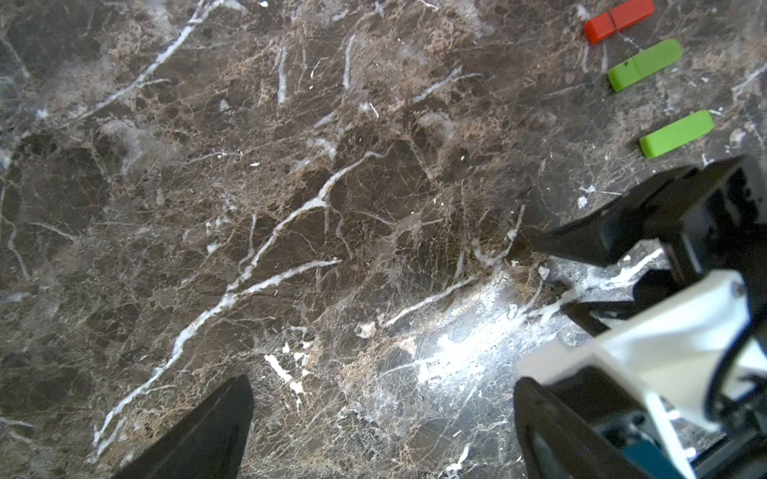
How far in front of the end effector tip, along its axis, is the red drive located at 618,20?
[1] 14.4 cm
[2] 20.6 cm
2
Looking through the gripper camera, what's the vertical distance between the gripper's aim line and the red drive located at 618,20?
[1] 13.9 cm up
[2] 13.9 cm down
1
Give the lateral move that would center the gripper on the red drive located at 618,20.
[1] 19.3 cm left
[2] 19.3 cm right
2
